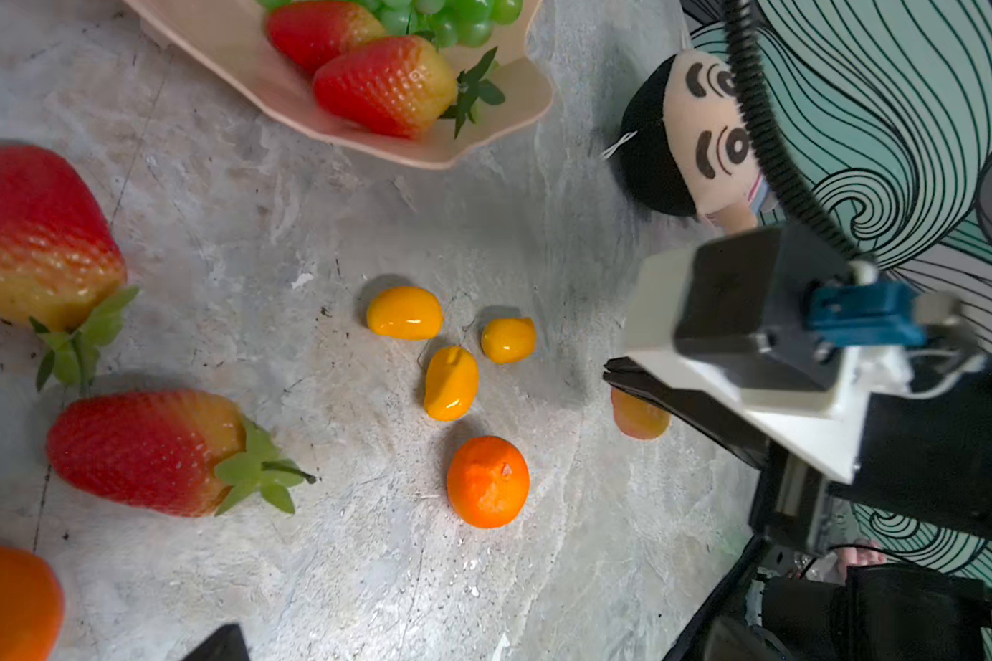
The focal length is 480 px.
Which way does the paler strawberry at (x=38, y=257) slide in the picture if it's pulled toward the red strawberry at (x=315, y=30), right or left?
right

Which is nearer the right edge of the frame, the red strawberry at (x=315, y=30) or the paler strawberry at (x=38, y=257)?
the red strawberry

Would `dist(the paler strawberry at (x=38, y=257)) > dist(the red strawberry at (x=315, y=30))` evaluate to true, with dist measured from the camera?
no

Towing the paler strawberry at (x=38, y=257) and the red strawberry at (x=315, y=30) away from the lens together, is the paler strawberry at (x=38, y=257) the trailing one?
yes

After applying np.flipud to the image, which would appear higher, the red strawberry at (x=315, y=30) or the paler strawberry at (x=38, y=257)?
the paler strawberry

